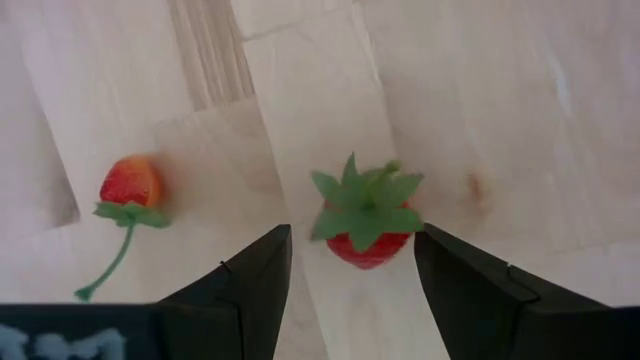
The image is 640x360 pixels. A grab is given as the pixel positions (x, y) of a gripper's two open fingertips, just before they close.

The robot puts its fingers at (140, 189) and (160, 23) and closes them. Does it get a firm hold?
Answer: No

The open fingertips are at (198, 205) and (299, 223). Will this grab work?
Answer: No

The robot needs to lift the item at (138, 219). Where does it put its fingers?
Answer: [[97, 178], [192, 205]]

